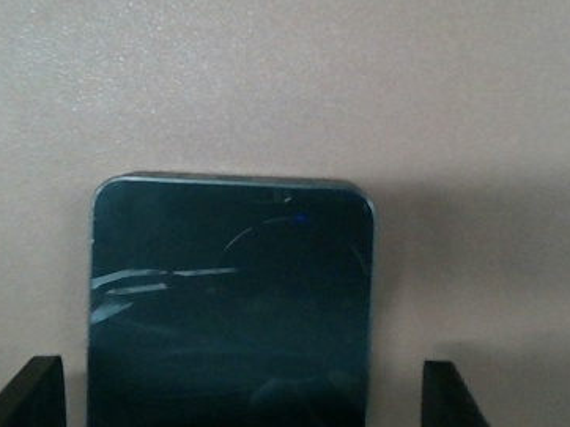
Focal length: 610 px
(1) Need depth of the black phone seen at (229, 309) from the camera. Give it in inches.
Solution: The depth is 6.3 in.
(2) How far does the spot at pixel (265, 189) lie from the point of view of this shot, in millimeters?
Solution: Roughly 156 mm from the viewpoint.
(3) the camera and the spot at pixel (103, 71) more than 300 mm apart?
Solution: nope
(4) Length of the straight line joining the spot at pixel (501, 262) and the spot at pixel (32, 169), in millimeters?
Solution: approx 133 mm
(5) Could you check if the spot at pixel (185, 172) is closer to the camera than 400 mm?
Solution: yep
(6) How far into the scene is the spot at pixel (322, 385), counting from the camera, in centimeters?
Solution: 16.0 cm or so.
